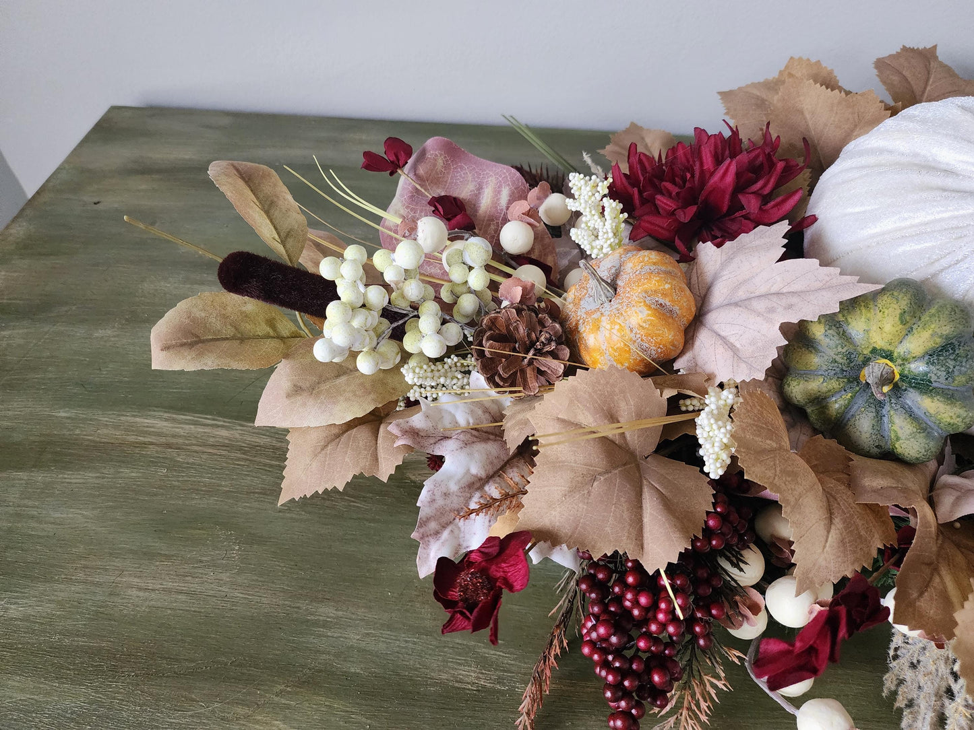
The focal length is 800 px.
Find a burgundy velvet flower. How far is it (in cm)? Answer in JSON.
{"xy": [706, 189], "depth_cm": 44.6}
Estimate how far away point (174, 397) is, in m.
0.616
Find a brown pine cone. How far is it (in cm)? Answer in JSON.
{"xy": [518, 345], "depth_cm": 43.8}
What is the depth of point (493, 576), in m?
0.445
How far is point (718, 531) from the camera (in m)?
0.431
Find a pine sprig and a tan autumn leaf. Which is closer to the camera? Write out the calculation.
Pine sprig: at (497, 500), depth ≈ 44.1 cm
Tan autumn leaf: at (809, 493), depth ≈ 39.4 cm
Compare the depths: 39.4 < 44.1
Answer: tan autumn leaf
